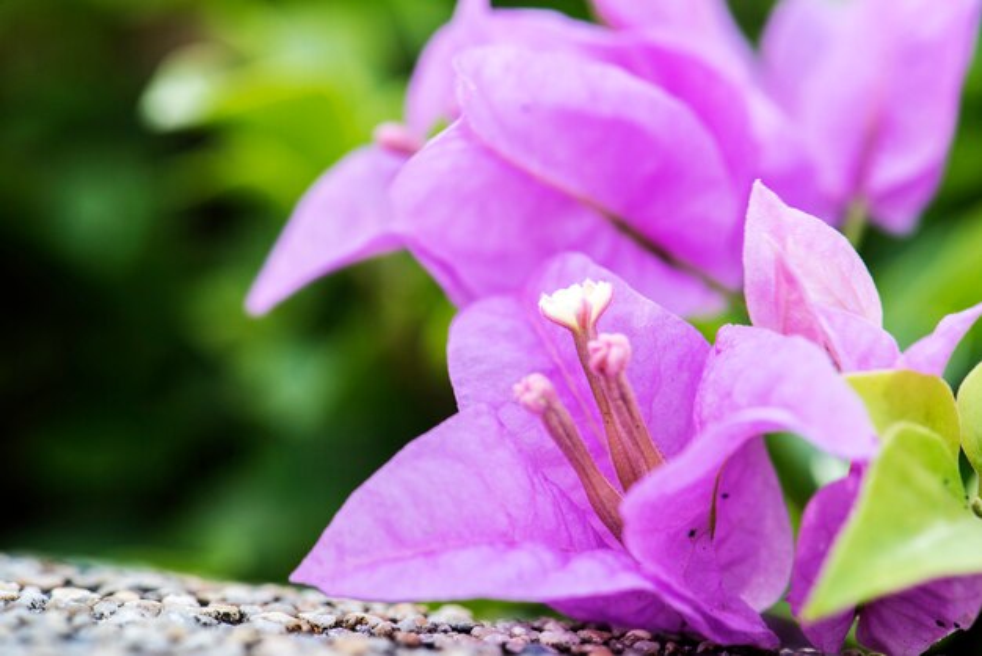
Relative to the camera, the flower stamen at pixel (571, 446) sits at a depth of 16.9 cm.
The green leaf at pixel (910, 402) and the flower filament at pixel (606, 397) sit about 2.6 cm from each other.
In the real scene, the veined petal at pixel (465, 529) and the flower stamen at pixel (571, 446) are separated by 1.2 cm, point to point.
